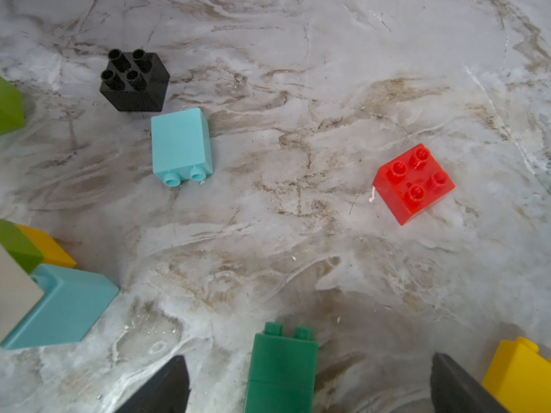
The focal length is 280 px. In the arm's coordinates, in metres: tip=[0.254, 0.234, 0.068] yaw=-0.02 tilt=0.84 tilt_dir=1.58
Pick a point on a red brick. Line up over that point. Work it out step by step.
Red brick: at (413, 184)
Where the gripper would land: (315, 359)
Gap right in the picture ≈ 0.055 m
Gap up in the picture ≈ 0.084 m
Picture right, in the arm's axes = (cos(yaw), sin(yaw)) = (cos(-0.02), sin(-0.02)) = (1.000, -0.020)
Picture up, in the arm's axes = (-sin(yaw), cos(yaw)) = (0.020, 1.000)
Move = gap right × picture right + gap up × picture up = 0.055 × (1.000, -0.020) + 0.084 × (0.020, 1.000) = (0.057, 0.083) m
Goal = tip + move = (0.254, 0.234) + (0.057, 0.083) = (0.311, 0.317) m
Distance to move = √(0.057² + 0.083²) = 0.101 m
Lined up already (within 0.02 m)? 0.101 ≥ 0.02, so no
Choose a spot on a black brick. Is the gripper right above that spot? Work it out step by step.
Black brick: at (135, 81)
Where the gripper would land: (315, 359)
Gap right in the picture ≈ -0.116 m
Gap up in the picture ≈ 0.149 m
Picture right, in the arm's axes = (cos(yaw), sin(yaw)) = (cos(-0.02), sin(-0.02)) = (1.000, -0.020)
Picture up, in the arm's axes = (-sin(yaw), cos(yaw)) = (0.020, 1.000)
Move = gap right × picture right + gap up × picture up = -0.116 × (1.000, -0.020) + 0.149 × (0.020, 1.000) = (-0.113, 0.151) m
Goal = tip + move = (0.254, 0.234) + (-0.113, 0.151) = (0.141, 0.385) m
Distance to move = √((-0.113)² + 0.151²) = 0.189 m
Lined up (within 0.02 m)? 0.189 ≥ 0.02, so no
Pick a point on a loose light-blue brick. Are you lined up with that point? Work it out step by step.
Loose light-blue brick: at (181, 145)
Where the gripper would land: (315, 359)
Gap right in the picture ≈ -0.083 m
Gap up in the picture ≈ 0.109 m
Picture right, in the arm's axes = (cos(yaw), sin(yaw)) = (cos(-0.02), sin(-0.02)) = (1.000, -0.020)
Picture up, in the arm's axes = (-sin(yaw), cos(yaw)) = (0.020, 1.000)
Move = gap right × picture right + gap up × picture up = -0.083 × (1.000, -0.020) + 0.109 × (0.020, 1.000) = (-0.081, 0.111) m
Goal = tip + move = (0.254, 0.234) + (-0.081, 0.111) = (0.173, 0.345) m
Distance to move = √((-0.081)² + 0.111²) = 0.137 m
Lined up (within 0.02 m)? 0.137 ≥ 0.02, so no
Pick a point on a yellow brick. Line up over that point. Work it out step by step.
Yellow brick: at (532, 389)
Where the gripper would land: (315, 359)
Gap right in the picture ≈ 0.100 m
Gap up in the picture ≈ -0.011 m
Picture right, in the arm's axes = (cos(yaw), sin(yaw)) = (cos(-0.02), sin(-0.02)) = (1.000, -0.020)
Picture up, in the arm's axes = (-sin(yaw), cos(yaw)) = (0.020, 1.000)
Move = gap right × picture right + gap up × picture up = 0.100 × (1.000, -0.020) + (-0.011) × (0.020, 1.000) = (0.100, -0.013) m
Goal = tip + move = (0.254, 0.234) + (0.100, -0.013) = (0.354, 0.221) m
Distance to move = √(0.100² + (-0.013)²) = 0.101 m
Lined up already (within 0.02 m)? 0.101 ≥ 0.02, so no
